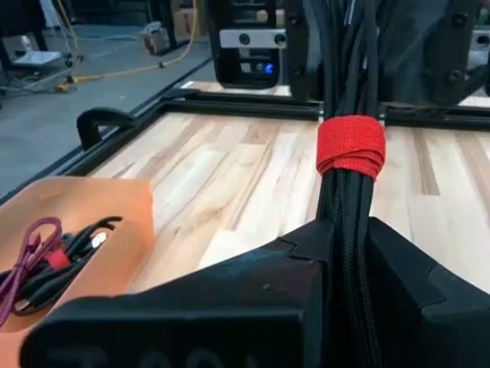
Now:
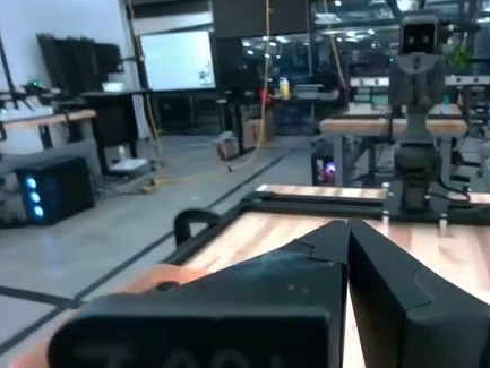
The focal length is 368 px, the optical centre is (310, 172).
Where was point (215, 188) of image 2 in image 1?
[145, 87]
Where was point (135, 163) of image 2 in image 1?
[45, 56]
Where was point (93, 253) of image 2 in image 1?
[7, 159]
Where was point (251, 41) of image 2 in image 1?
out of view
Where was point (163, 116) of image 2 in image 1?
out of view
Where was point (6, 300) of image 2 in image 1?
out of view
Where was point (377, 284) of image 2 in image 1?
on the gripper
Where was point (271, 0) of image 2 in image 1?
out of view
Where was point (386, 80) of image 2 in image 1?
out of view
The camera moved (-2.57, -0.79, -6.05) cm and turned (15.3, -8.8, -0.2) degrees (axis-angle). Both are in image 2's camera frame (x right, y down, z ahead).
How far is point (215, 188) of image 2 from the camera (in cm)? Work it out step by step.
In image 1: (145, 87)
Lens distortion: small
With the camera's turn undone = (145, 87) rotated by (-15.3, 8.8, 0.2) degrees = (212, 188)
Disparity in x = 212 - 215 = -3 px, too small to triangulate
Estimated depth ≈ 386.0 cm
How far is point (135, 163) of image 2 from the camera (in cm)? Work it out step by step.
In image 1: (45, 56)
Lens distortion: small
With the camera's turn undone = (45, 56) rotated by (-15.3, 8.8, 0.2) degrees = (132, 163)
Disparity in x = 132 - 135 = -3 px, too small to triangulate
Estimated depth ≈ 437.1 cm
